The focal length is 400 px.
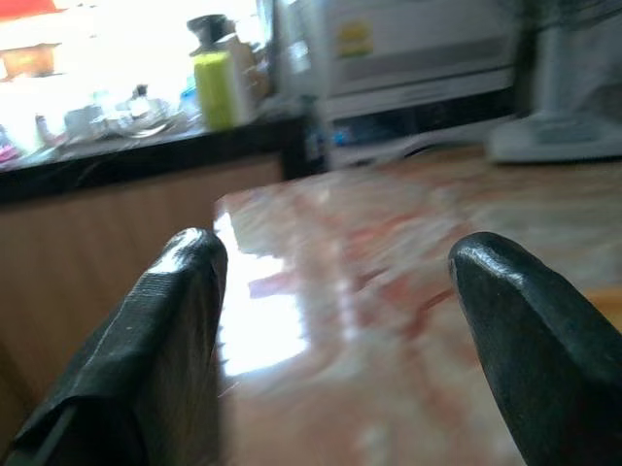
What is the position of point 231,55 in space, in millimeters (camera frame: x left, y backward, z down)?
(244, -1123, -515)

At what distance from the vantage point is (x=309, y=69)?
1.097 meters

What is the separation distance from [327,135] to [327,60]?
0.650 ft

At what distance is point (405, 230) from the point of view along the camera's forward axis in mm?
521

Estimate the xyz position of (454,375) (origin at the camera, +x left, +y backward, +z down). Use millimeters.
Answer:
(-95, -272, 97)

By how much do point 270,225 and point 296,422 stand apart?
37.3cm

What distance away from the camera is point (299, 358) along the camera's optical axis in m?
0.303

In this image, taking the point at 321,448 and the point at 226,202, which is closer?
the point at 321,448

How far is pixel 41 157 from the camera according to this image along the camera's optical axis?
1.107 m

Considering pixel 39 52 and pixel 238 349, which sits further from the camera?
pixel 39 52

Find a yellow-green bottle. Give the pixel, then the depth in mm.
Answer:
(215, 89), 1169 mm

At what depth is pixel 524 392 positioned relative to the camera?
0.073m

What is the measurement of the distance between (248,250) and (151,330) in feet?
1.483

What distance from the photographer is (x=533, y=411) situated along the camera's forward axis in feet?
0.233

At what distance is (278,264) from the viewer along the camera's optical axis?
0.463 metres

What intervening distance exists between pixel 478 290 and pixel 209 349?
6.3 cm

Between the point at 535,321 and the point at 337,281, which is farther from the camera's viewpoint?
the point at 337,281

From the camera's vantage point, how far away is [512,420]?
0.078m
